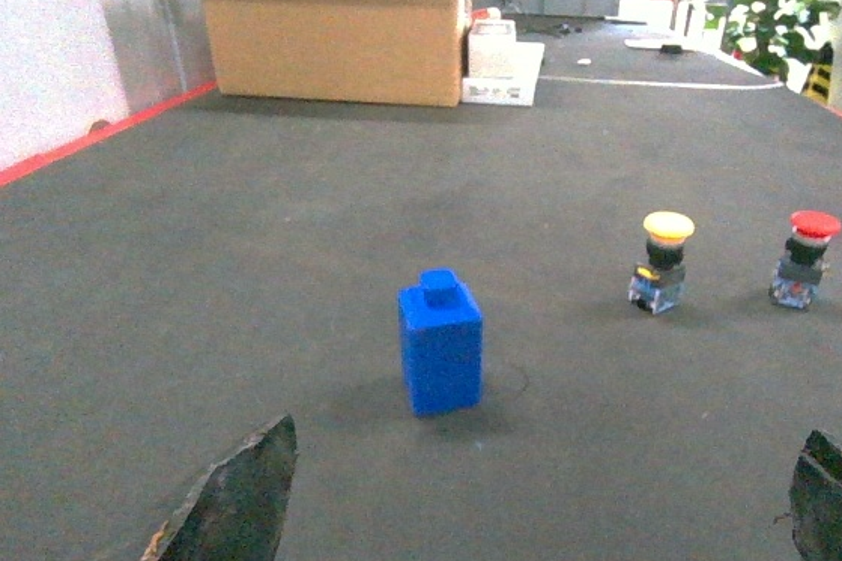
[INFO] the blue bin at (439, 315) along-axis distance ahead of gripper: 25.3 cm
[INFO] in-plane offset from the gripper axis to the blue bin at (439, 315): left 4.1 cm, down 12.3 cm
